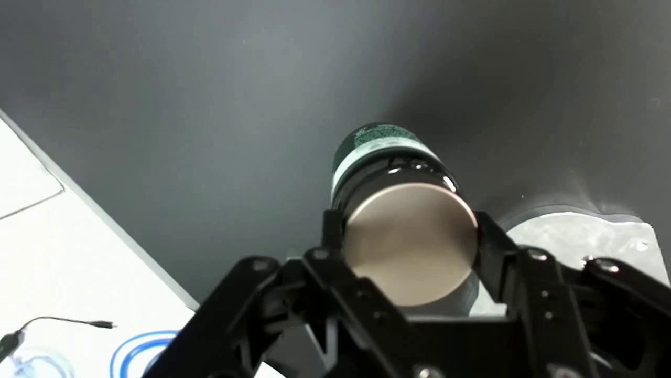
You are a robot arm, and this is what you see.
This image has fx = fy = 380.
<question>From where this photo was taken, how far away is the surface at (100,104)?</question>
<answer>Somewhere near 0.396 m.</answer>
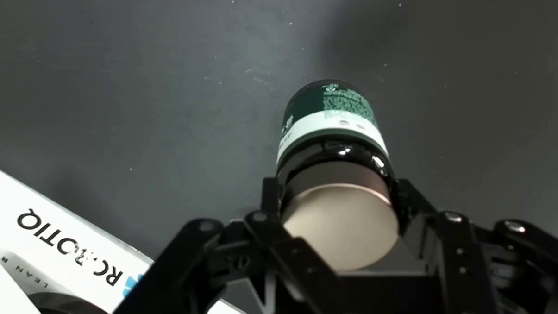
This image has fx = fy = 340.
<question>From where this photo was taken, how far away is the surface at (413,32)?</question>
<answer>Somewhere near 0.361 m.</answer>
